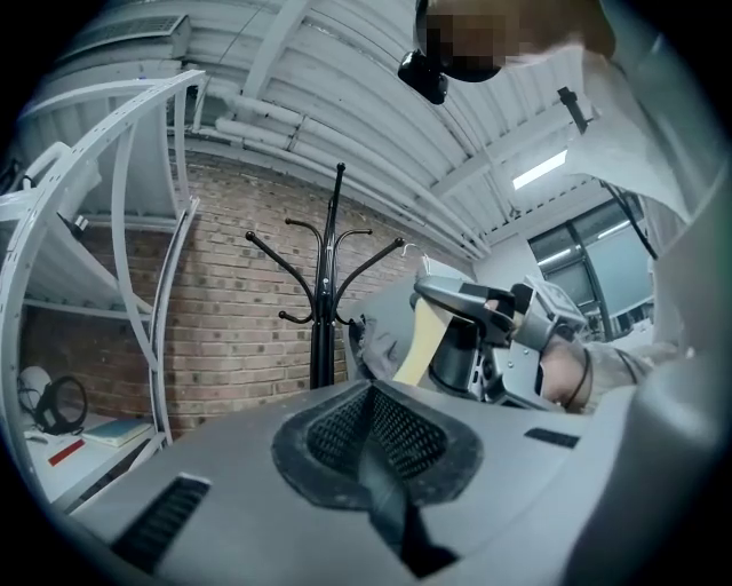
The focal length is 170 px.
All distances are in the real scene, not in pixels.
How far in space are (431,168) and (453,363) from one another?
2100mm

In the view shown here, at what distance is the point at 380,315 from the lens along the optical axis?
2.208 feet

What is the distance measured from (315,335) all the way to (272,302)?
541mm

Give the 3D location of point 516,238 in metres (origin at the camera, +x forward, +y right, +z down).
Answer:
(2.565, 2.779, -1.026)

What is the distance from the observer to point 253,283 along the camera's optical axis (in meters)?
0.760

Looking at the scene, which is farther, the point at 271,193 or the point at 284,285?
the point at 271,193

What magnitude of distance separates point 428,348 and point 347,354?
0.716 m

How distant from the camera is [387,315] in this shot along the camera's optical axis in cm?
64.7

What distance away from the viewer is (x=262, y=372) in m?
0.661

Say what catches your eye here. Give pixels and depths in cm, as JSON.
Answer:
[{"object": "coat rack", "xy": [327, 286], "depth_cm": 41.1}]

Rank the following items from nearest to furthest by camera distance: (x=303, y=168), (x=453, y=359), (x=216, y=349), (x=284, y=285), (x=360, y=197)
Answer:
1. (x=453, y=359)
2. (x=216, y=349)
3. (x=284, y=285)
4. (x=303, y=168)
5. (x=360, y=197)

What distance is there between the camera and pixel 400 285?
0.614m

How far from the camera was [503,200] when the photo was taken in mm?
2075

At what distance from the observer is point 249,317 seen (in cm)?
70.4

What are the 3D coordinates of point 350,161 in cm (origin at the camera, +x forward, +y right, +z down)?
(117.5, -13.6, -104.5)

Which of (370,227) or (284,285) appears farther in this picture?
(370,227)

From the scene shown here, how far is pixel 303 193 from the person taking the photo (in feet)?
3.716

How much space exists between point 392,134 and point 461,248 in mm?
2035
